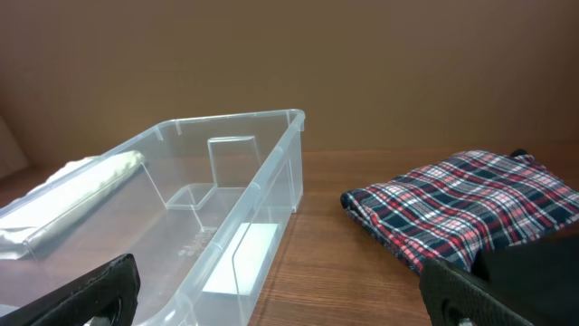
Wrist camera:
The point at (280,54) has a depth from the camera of 0.562 m.
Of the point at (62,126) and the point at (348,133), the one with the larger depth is the point at (62,126).
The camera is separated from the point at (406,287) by 0.297 m.
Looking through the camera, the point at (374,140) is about 0.601 m away.
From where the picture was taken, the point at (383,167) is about 0.529 m away.
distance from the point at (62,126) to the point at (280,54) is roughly 0.644 m
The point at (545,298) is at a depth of 0.221 m.
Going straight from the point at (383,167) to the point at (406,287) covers 0.265 m.
